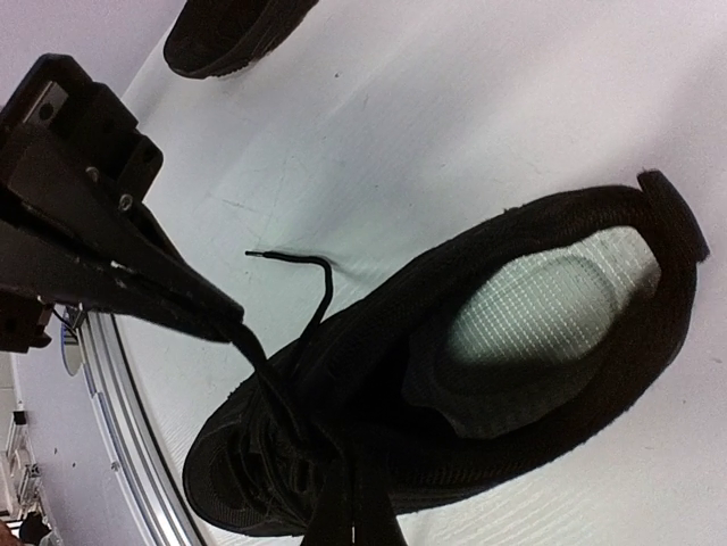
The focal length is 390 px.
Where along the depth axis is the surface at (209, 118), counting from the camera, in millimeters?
Roughly 322 millimeters
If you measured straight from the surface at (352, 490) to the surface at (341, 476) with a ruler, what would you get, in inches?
Roughly 0.2 inches
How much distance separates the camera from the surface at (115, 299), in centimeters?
Roughly 8.7 centimeters
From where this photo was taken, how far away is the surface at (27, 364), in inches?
Roughly 21.7 inches
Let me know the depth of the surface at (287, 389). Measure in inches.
Roughly 4.2 inches
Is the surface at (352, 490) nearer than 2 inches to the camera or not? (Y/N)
N
